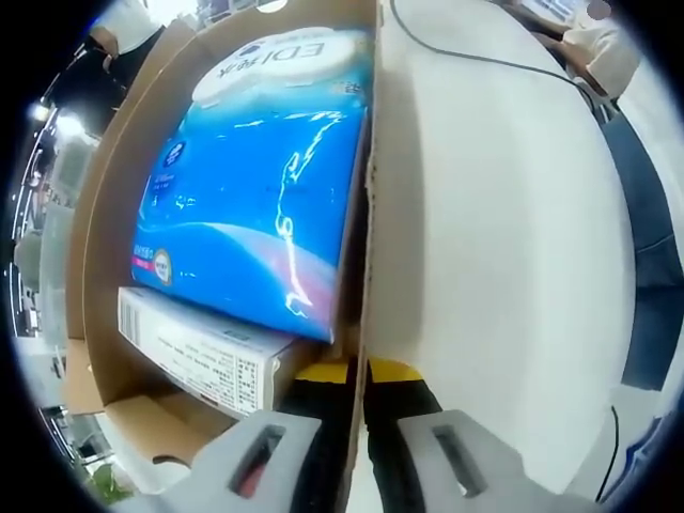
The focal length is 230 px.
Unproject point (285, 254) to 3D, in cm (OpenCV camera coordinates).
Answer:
(-2.3, -0.2, 7.4)

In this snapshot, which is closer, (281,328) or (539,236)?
(281,328)

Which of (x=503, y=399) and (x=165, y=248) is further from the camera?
(x=503, y=399)

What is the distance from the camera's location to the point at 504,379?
109mm

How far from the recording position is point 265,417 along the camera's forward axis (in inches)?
2.09

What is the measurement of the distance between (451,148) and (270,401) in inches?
6.83

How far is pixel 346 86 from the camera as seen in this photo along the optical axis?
0.275 ft

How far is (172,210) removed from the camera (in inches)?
3.12

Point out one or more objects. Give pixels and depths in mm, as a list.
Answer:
- white printed carton [203,358]: 69 mm

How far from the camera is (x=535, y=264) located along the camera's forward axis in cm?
11.5

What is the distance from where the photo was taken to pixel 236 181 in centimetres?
7.7

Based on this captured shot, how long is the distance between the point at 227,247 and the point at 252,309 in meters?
0.025

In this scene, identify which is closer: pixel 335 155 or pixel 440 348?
pixel 335 155

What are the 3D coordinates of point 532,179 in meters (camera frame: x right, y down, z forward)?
(0.135, -0.060, 0.121)

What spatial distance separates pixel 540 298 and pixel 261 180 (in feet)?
0.573

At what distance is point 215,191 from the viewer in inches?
3.05

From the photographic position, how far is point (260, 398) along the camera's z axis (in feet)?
0.215

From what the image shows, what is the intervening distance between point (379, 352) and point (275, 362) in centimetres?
7.1
